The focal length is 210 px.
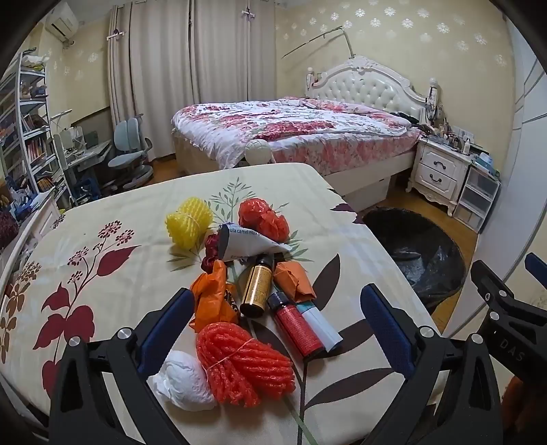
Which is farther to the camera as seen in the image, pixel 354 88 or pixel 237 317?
pixel 354 88

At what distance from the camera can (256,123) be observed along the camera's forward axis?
889 millimetres

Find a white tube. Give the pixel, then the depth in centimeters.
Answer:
[323, 325], 17.3 centimeters

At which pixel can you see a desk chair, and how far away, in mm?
(131,154), 1880 mm

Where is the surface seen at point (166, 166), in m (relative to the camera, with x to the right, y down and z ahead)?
(-1.428, -0.837, 2.408)

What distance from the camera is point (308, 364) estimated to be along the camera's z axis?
15.5cm

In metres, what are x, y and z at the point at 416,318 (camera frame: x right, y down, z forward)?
(0.162, 0.101, 0.184)

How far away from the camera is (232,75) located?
2417mm

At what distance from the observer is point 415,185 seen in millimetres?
1630

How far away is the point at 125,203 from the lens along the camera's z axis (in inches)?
15.32

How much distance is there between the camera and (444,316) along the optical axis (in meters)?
0.741

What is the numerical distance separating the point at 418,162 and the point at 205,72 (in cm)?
283.5

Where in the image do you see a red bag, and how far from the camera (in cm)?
(263,217), 25.6 cm

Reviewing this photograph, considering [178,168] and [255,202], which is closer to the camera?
[255,202]

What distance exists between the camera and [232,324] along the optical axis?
14.2 centimetres

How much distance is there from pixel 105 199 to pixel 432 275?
0.830 m

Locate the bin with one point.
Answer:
(421, 253)

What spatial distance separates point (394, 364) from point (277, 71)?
149.64 inches

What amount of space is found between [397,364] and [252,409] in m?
0.129

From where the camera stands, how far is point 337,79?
2.138 meters

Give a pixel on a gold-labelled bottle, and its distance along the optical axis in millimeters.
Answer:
(256, 288), 195 millimeters

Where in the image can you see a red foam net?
[243, 366]
